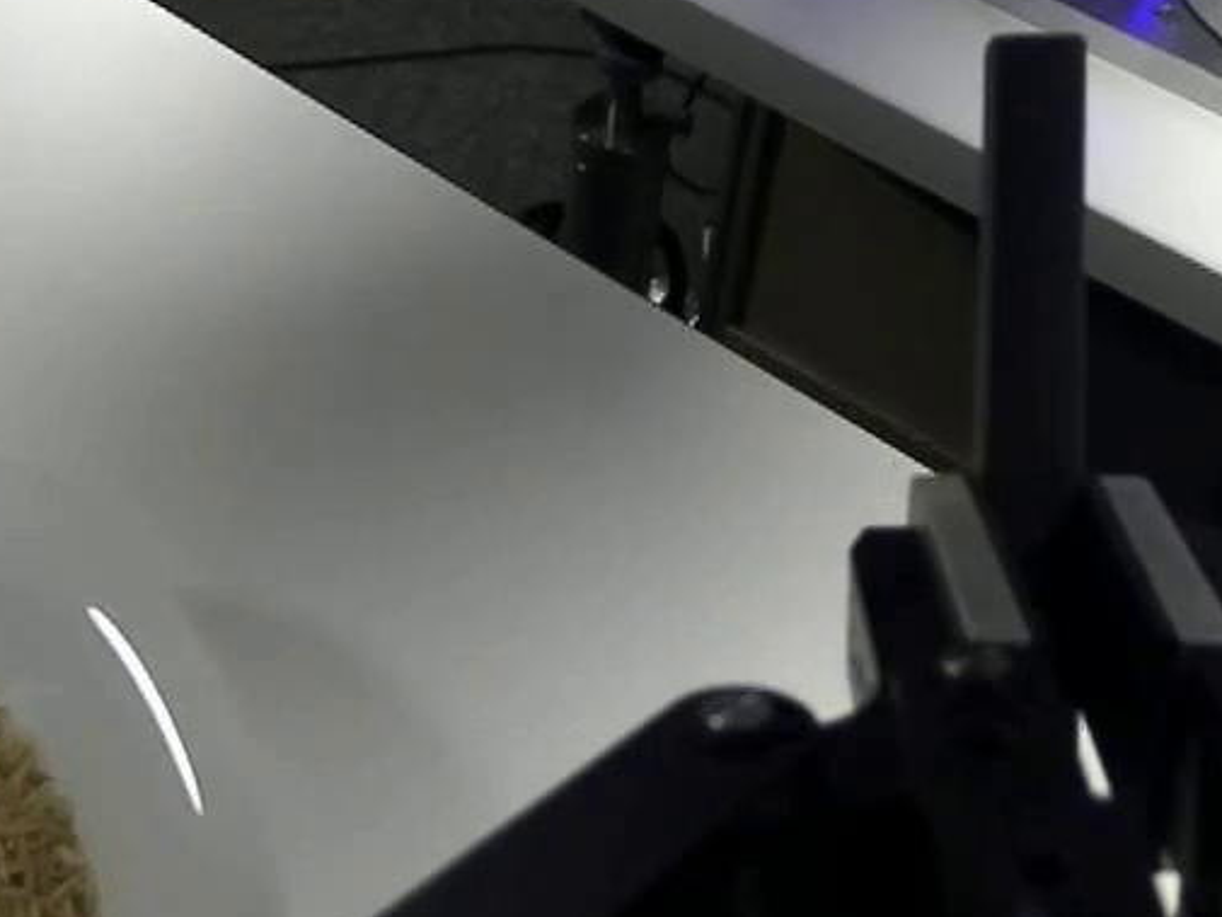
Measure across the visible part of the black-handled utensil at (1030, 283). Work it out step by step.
Real size ~ 5.4 cm
Edges: (1030, 32), (1030, 567)
Size in the image = 567 - 32 = 535 px
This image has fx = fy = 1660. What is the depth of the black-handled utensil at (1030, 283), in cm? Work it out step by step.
Distance = focal length * real size / size in the image = 1660 * 5.4 / 535 = 16.8 cm
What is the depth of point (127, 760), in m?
0.321
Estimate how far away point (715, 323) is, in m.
0.905
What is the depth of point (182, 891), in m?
0.302
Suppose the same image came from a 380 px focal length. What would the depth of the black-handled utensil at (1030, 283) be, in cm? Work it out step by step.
Distance = focal length * real size / size in the image = 380 * 5.4 / 535 = 3.8 cm
